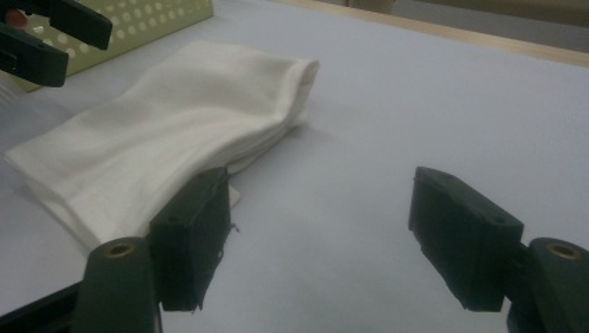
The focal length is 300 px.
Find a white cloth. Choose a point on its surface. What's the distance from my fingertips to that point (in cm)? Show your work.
Where the fingertips would meet: at (318, 184), depth ≈ 11.2 cm
White cloth: at (209, 107), depth ≈ 21.6 cm
Forward = object depth − fingertip depth = 21.6 − 11.2 = 10.4 cm
Right of the fingertips ≈ -7.0 cm
Down from the fingertips ≈ -4.9 cm
Straight-line distance = √(forward² + right² + down²) = √(10.4² + (-7.0)² + (-4.9)²) = 13.5 cm
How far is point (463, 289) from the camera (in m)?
0.07
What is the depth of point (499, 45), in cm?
39.0
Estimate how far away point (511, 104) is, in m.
0.26
